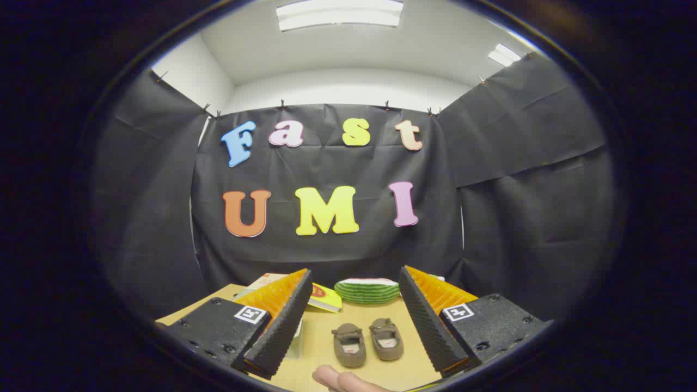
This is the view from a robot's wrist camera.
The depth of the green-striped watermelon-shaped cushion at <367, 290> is 62.4 cm.
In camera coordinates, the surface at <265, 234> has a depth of 90.7 cm.
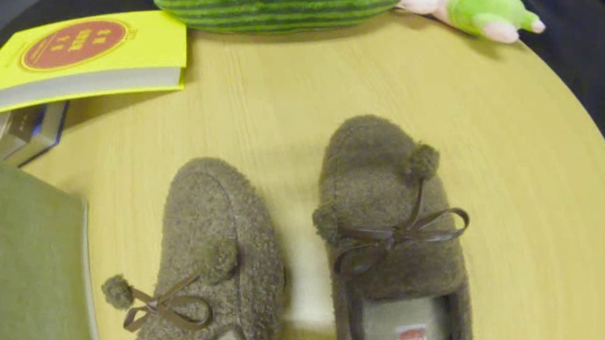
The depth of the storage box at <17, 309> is 10.9 cm.
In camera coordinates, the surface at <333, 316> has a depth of 19.2 cm.
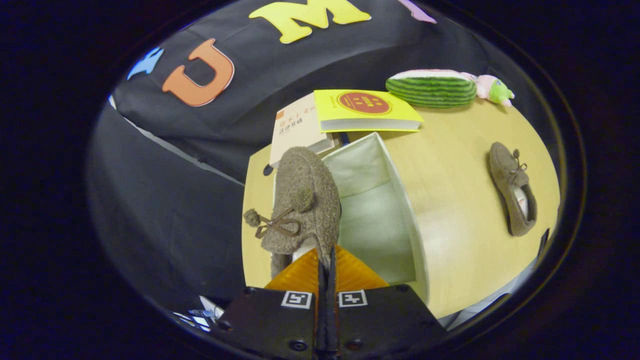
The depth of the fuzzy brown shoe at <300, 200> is 13.9 cm.
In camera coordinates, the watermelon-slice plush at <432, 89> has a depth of 27.3 cm.
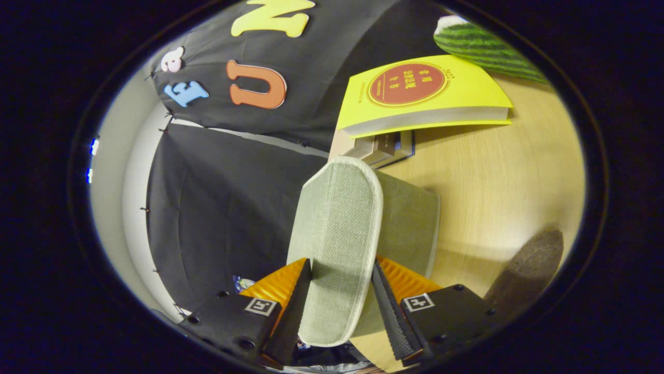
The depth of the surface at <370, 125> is 24.0 cm.
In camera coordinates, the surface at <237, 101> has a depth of 61.8 cm.
